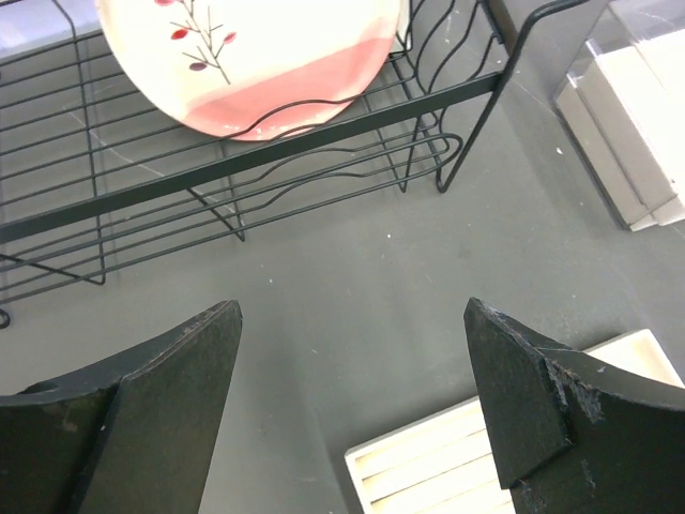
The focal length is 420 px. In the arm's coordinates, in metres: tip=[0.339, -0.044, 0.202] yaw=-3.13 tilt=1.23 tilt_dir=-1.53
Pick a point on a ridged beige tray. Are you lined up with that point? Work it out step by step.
Ridged beige tray: pixel (431, 466)
Where the gripper would land if lowered vertically: (371, 367)
Offset right in the picture ~ 0.040 m
Offset up in the picture ~ -0.067 m
Picture right, in the arm's axes = (cos(yaw), sin(yaw)) = (cos(-3.13), sin(-3.13)) = (-1.000, -0.012)
Picture up, in the arm's axes = (-sin(yaw), cos(yaw)) = (0.012, -1.000)
Move = offset right * picture right + offset up * picture up = 0.040 * (-1.000, -0.012) + (-0.067) * (0.012, -1.000) = (-0.041, 0.067) m
Target = tip + move = (0.339, -0.044) + (-0.041, 0.067) = (0.298, 0.023) m
Distance to move = sqrt((-0.041)**2 + 0.067**2) = 0.079 m
Lined up (within 0.02 m)? 0.079 >= 0.02, so no
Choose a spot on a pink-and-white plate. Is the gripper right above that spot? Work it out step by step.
Pink-and-white plate: pixel (217, 63)
Where the gripper would land if lowered vertically: (371, 367)
Offset right in the picture ~ -0.111 m
Offset up in the picture ~ 0.216 m
Picture right, in the arm's axes = (cos(yaw), sin(yaw)) = (cos(-3.13), sin(-3.13)) = (-1.000, -0.012)
Picture up, in the arm's axes = (-sin(yaw), cos(yaw)) = (0.012, -1.000)
Move = offset right * picture right + offset up * picture up = -0.111 * (-1.000, -0.012) + 0.216 * (0.012, -1.000) = (0.114, -0.215) m
Target = tip + move = (0.339, -0.044) + (0.114, -0.215) = (0.453, -0.259) m
Distance to move = sqrt(0.114**2 + (-0.215)**2) = 0.243 m
Lined up (within 0.02 m)? 0.243 >= 0.02, so no
